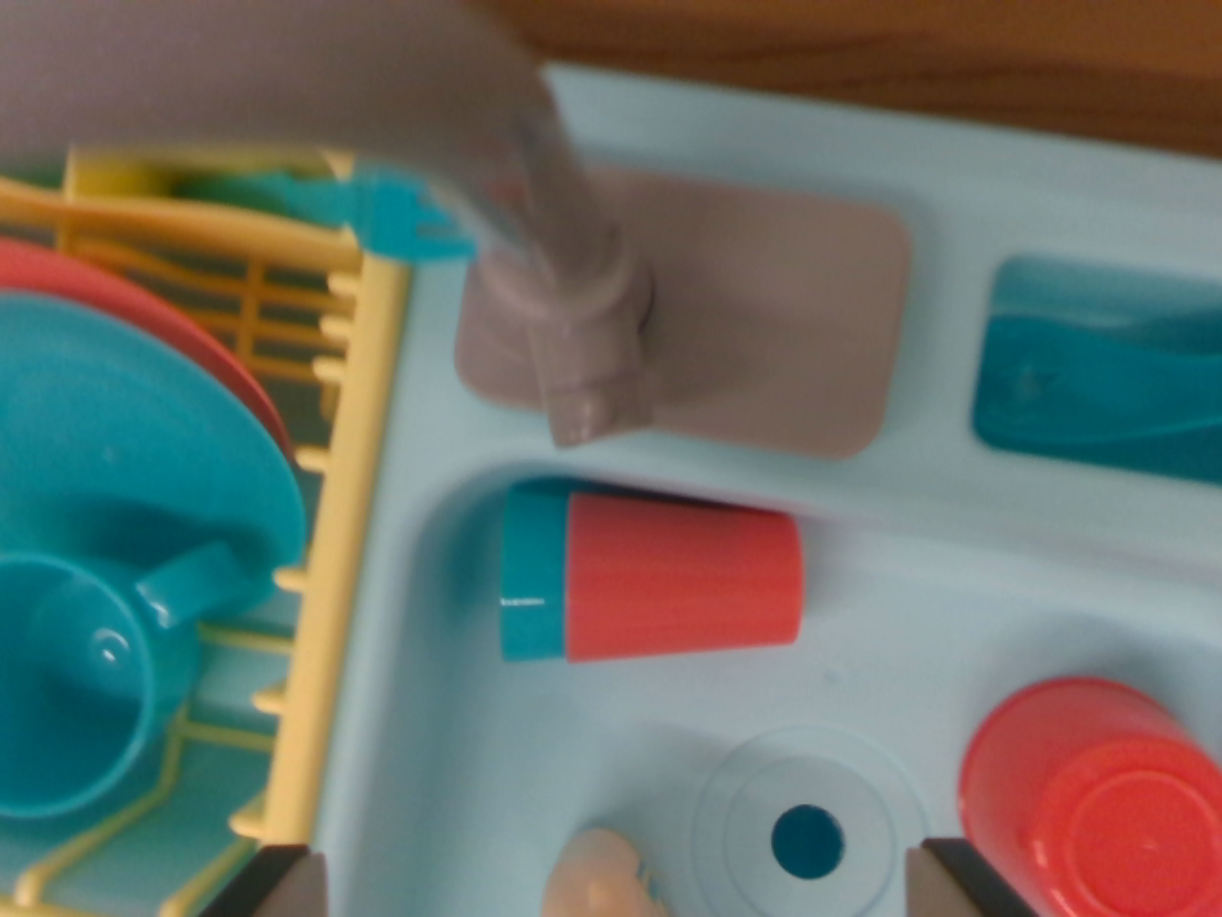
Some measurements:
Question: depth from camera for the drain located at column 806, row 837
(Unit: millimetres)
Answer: 295

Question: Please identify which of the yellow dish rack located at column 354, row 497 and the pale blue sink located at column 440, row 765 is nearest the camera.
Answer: yellow dish rack

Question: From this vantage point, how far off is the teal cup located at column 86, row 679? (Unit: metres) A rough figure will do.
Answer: 0.30

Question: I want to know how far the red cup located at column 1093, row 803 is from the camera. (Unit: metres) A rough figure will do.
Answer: 0.25

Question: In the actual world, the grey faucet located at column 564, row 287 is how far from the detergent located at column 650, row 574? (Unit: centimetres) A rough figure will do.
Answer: 10

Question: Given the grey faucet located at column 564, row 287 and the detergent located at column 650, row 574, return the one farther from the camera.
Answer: detergent

